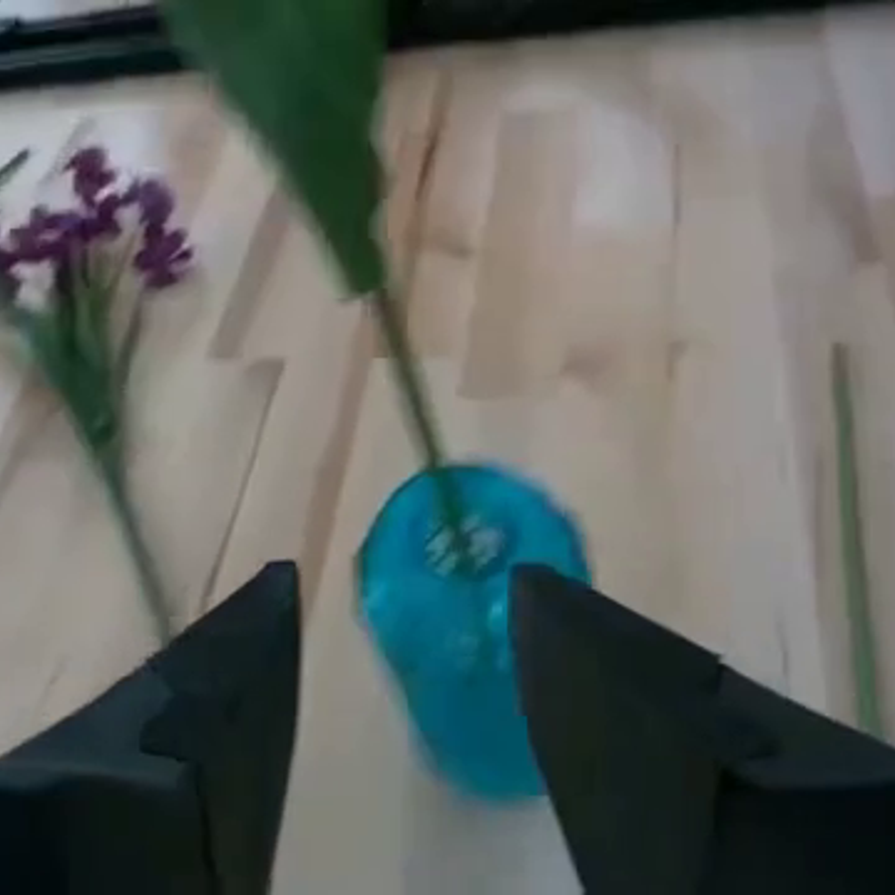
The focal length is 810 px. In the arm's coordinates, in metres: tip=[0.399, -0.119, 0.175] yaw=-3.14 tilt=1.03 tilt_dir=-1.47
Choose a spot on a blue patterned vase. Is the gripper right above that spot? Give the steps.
Blue patterned vase: pixel (466, 605)
Going straight down, the gripper lands at: (470, 874)
Gap right in the image ≈ 0.008 m
Gap up in the image ≈ 0.026 m
Image right, in the arm's axes = (cos(yaw), sin(yaw)) = (cos(-3.14), sin(-3.14)) = (-1.000, -0.002)
Image up, in the arm's axes = (-sin(yaw), cos(yaw)) = (0.002, -1.000)
Move = gap right · image right + gap up · image up = 0.008 · (-1.000, -0.002) + 0.026 · (0.002, -1.000) = (-0.008, -0.026) m
Target = tip + move = (0.399, -0.119) + (-0.008, -0.026) = (0.391, -0.145) m
Length of the move = √((-0.008)² + (-0.026)²) = 0.027 m
Lined up (within 0.02 m)? 0.027 ≥ 0.02, so no
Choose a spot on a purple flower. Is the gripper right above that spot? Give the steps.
Purple flower: pixel (43, 249)
Going straight down, the gripper lands at: (470, 874)
Gap right in the image ≈ -0.200 m
Gap up in the image ≈ 0.310 m
Image right, in the arm's axes = (cos(yaw), sin(yaw)) = (cos(-3.14), sin(-3.14)) = (-1.000, -0.002)
Image up, in the arm's axes = (-sin(yaw), cos(yaw)) = (0.002, -1.000)
Move = gap right · image right + gap up · image up = -0.200 · (-1.000, -0.002) + 0.310 · (0.002, -1.000) = (0.201, -0.310) m
Target = tip + move = (0.399, -0.119) + (0.201, -0.310) = (0.600, -0.429) m
Length of the move = √(0.201² + (-0.310)²) = 0.369 m
Lined up (within 0.02 m)? 0.369 ≥ 0.02, so no
